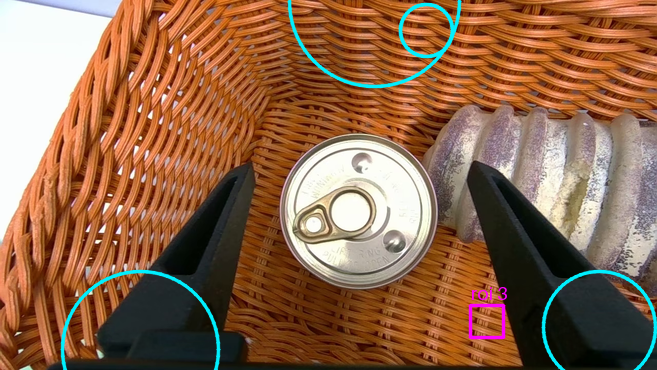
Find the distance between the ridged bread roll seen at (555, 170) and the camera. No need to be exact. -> About 0.13m
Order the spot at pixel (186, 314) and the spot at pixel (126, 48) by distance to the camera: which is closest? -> The spot at pixel (186, 314)
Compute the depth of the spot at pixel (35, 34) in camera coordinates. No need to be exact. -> About 0.24m
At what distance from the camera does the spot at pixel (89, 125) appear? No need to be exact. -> About 0.12m
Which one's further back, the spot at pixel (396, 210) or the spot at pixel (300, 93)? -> The spot at pixel (300, 93)
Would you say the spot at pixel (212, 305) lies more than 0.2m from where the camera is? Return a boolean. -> False
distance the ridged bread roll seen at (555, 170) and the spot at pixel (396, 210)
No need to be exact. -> About 0.06m
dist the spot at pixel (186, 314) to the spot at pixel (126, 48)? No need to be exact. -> About 0.10m
